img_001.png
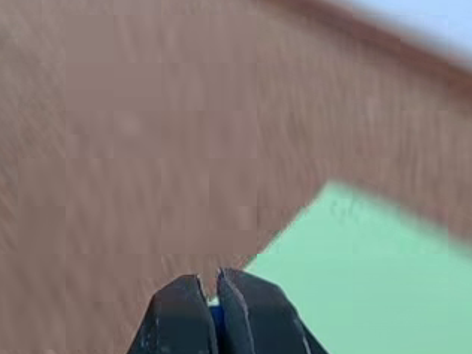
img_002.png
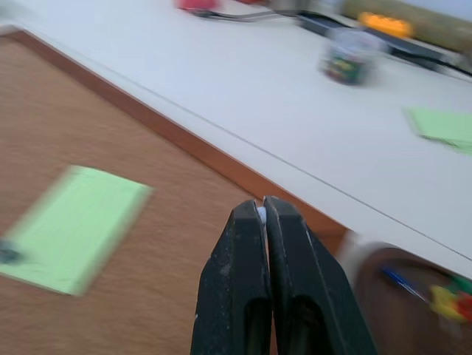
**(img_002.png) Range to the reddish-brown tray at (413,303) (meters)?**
0.153 metres

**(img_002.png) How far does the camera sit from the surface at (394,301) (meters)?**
0.153 metres

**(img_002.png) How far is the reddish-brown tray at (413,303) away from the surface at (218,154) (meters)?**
0.146 metres

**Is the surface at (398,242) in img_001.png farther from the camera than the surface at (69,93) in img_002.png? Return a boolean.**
false

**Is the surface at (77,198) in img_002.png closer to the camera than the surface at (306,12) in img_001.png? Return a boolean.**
true

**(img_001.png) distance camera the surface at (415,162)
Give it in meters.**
0.174 metres

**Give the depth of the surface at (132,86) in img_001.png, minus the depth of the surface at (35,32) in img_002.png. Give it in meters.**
-0.126 metres

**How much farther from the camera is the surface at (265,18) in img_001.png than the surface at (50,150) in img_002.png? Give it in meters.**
0.043 metres

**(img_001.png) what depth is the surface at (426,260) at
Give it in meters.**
0.146 metres

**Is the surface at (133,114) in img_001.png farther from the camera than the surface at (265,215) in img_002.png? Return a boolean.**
true

